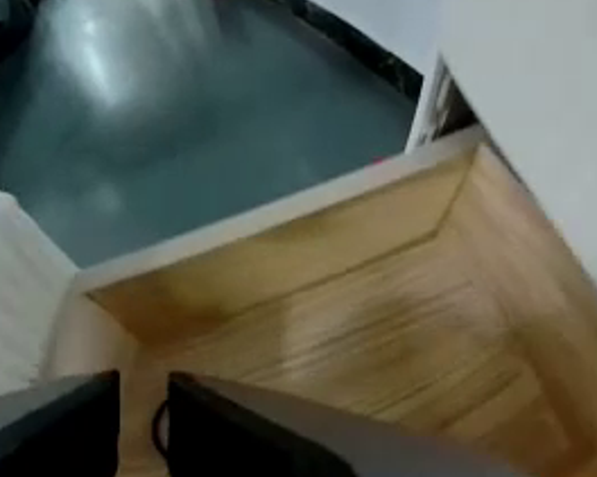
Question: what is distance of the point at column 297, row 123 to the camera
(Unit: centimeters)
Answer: About 81.2 centimeters.

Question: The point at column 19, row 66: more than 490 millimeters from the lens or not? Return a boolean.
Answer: True

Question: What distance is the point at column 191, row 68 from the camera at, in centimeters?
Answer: About 96.5 centimeters.

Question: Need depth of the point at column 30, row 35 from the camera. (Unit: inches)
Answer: About 49.8 inches.

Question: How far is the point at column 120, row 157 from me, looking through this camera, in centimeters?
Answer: About 75.9 centimeters.

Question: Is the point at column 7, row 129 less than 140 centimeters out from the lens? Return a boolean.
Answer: True

